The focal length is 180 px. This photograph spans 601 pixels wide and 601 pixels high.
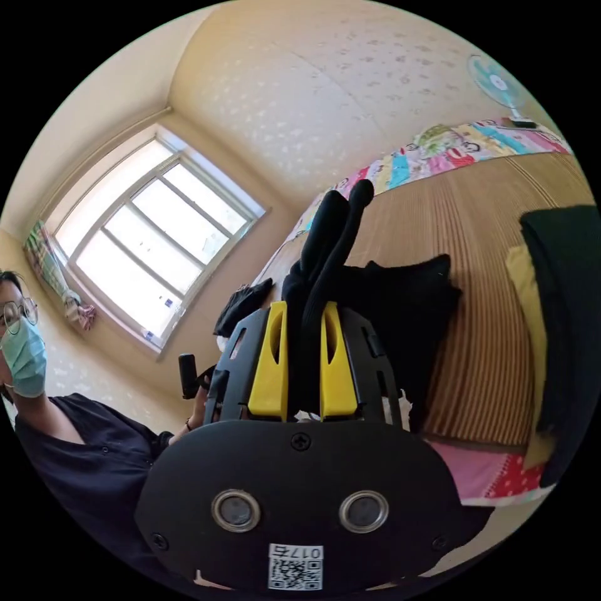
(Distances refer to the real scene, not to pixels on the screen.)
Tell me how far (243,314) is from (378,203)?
0.946m

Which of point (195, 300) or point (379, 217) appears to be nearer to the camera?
point (379, 217)

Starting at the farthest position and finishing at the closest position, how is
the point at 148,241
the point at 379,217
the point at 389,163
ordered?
the point at 148,241 → the point at 389,163 → the point at 379,217

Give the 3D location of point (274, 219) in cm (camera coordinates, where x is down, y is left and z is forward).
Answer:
(-122.2, 36.8, 224.0)

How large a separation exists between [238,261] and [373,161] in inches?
74.12

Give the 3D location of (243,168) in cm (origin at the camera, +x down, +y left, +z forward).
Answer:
(-194.7, 80.4, 193.5)

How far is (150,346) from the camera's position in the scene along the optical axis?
1454mm

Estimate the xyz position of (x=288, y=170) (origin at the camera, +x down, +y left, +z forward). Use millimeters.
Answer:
(-1731, 154, 1825)

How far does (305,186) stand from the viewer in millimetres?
1963

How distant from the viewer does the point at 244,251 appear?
2063mm

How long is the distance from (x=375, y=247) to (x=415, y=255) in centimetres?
18.0

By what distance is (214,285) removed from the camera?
188.5cm

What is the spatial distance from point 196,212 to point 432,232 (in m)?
2.525

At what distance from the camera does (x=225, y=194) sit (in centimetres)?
205.6

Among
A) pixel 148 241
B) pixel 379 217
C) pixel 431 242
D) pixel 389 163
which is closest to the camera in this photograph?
pixel 431 242

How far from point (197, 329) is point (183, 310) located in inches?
10.75

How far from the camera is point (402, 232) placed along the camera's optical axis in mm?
522

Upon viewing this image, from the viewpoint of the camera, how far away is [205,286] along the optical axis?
183.2 cm

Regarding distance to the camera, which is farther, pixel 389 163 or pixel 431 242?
pixel 389 163

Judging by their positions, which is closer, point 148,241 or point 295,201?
point 148,241

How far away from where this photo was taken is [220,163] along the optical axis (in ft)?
5.769

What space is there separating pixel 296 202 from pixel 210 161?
53.76 inches

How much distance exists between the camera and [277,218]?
2.259 m
